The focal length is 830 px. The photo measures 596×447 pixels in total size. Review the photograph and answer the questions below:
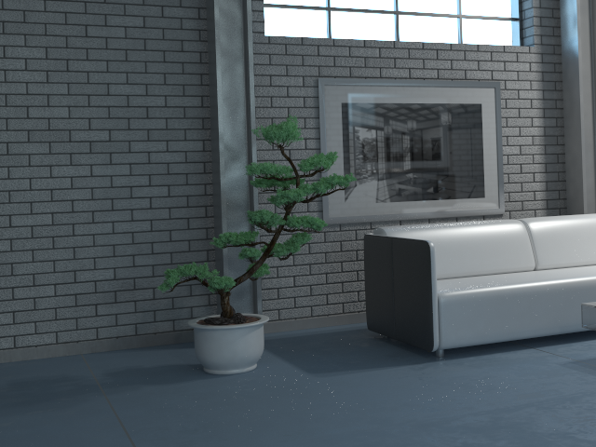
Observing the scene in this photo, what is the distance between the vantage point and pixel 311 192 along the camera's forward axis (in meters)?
4.31

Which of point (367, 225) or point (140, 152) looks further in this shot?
point (367, 225)

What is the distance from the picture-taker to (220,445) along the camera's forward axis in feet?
10.7

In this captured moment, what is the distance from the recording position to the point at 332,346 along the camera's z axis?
5.05 metres

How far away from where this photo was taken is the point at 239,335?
4.40m

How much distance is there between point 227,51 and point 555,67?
272 cm

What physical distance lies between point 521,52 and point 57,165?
11.5ft

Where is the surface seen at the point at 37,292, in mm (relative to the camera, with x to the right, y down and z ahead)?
(-1559, 413, 5115)

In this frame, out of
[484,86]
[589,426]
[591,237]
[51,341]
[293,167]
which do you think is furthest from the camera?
[484,86]

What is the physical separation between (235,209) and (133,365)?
1149 millimetres

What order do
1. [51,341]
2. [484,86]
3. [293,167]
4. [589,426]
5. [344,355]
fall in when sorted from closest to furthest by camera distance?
[589,426] → [293,167] → [344,355] → [51,341] → [484,86]

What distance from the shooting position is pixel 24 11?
16.5 feet

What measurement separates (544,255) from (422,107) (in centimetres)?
140

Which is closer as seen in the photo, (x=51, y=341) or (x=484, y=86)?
(x=51, y=341)

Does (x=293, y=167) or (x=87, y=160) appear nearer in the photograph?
(x=293, y=167)

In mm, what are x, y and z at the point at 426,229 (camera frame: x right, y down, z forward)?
(811, 39, 5195)

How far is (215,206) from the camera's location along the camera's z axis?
5.31 m

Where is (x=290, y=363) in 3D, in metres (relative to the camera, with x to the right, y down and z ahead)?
(-0.04, 0.78, 4.64)

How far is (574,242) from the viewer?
5.50 metres

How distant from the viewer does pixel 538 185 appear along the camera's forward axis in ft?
20.8

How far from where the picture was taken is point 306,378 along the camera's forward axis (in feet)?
14.0

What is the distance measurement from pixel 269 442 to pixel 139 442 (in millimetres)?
523

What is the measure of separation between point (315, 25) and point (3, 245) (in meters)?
2.56
